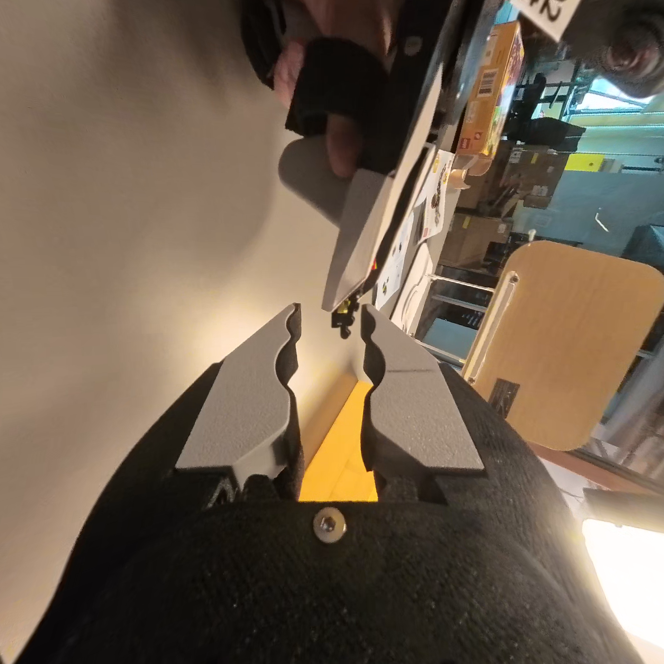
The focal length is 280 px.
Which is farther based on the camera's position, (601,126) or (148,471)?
(601,126)

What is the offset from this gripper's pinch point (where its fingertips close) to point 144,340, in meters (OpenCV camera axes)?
(-0.106, 0.018, 0.004)

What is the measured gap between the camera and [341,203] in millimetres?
122

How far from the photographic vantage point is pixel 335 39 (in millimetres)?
101

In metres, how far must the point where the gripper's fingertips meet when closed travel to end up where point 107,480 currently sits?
0.171

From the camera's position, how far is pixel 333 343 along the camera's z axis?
0.362m

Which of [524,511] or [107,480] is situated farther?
[107,480]

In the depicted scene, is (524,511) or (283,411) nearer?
(524,511)

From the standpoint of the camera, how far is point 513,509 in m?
0.056

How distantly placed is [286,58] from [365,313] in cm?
12.3

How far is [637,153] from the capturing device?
13.230ft

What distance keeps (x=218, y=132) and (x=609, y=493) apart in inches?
41.95

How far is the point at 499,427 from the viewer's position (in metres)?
0.072

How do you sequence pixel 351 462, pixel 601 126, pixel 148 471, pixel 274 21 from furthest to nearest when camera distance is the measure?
pixel 601 126, pixel 351 462, pixel 274 21, pixel 148 471

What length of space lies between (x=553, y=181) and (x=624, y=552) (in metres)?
3.906

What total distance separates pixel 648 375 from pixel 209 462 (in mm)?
4382

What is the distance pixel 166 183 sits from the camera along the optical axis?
0.460 feet

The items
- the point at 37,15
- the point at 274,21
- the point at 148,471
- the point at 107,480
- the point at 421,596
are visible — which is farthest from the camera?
the point at 107,480

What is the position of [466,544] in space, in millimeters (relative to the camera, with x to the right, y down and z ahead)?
(23, 36, 47)

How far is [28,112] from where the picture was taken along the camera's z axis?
0.097m

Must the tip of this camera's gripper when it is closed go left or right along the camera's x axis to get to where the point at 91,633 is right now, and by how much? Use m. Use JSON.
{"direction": "left", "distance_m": 0.033}

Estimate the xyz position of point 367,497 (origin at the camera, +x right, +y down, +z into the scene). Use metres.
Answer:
(0.048, 0.223, 0.374)

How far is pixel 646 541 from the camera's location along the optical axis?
2.015ft

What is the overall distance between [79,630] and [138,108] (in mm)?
169

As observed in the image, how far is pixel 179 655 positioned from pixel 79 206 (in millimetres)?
151

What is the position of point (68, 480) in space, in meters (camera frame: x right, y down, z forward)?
(-0.141, 0.080, 0.149)

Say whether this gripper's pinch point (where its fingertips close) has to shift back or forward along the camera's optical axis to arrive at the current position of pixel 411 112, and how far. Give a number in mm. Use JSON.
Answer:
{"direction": "back", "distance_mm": 59}
